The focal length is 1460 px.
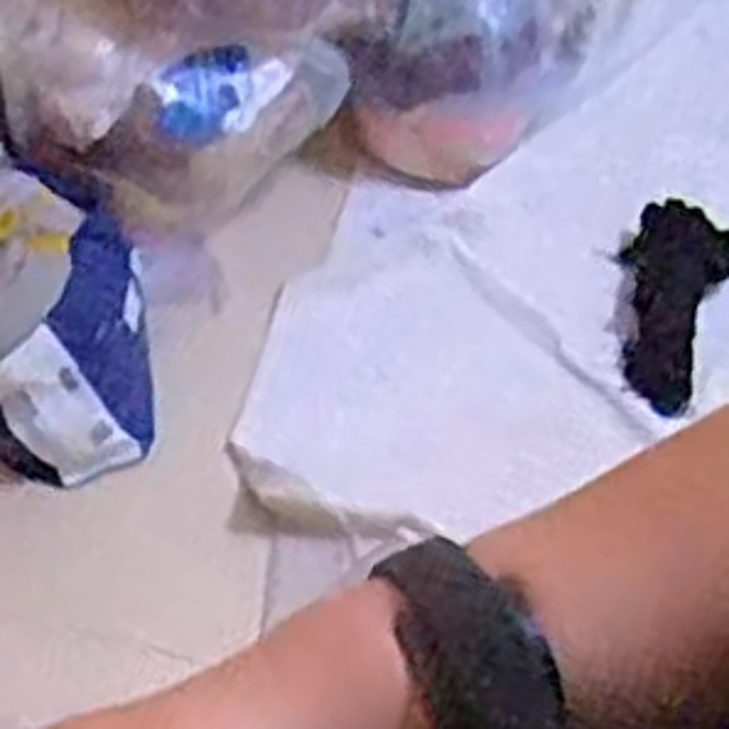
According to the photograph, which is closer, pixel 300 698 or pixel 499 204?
pixel 300 698

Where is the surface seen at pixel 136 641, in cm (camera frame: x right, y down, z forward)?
(-24.2, 29.1, 161.0)

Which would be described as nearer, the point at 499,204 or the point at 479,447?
the point at 479,447

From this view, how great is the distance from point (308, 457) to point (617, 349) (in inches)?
15.25

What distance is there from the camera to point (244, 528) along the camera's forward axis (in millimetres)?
1588

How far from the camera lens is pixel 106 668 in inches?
62.95

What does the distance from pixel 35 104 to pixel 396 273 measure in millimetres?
469

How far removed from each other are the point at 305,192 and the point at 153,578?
0.493 m

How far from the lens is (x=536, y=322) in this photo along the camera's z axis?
1683mm

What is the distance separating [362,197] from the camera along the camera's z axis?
5.903 ft

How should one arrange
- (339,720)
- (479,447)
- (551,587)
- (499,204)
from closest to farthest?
(339,720), (551,587), (479,447), (499,204)

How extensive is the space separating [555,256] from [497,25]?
0.941 ft

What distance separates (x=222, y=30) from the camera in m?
1.635

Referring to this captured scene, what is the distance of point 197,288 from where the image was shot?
1.671 m

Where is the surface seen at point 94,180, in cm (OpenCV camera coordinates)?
(-31.3, -21.4, 168.6)

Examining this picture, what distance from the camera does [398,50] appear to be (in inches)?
67.37

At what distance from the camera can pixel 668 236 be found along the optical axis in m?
1.774

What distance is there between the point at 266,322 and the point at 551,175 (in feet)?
1.303

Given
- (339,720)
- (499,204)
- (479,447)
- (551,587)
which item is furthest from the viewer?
(499,204)

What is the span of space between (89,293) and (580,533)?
3.911ft

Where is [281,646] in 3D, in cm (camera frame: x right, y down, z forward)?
(-2.1, 6.9, 37.6)

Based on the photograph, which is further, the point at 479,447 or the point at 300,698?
the point at 479,447

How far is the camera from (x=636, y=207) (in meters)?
1.781
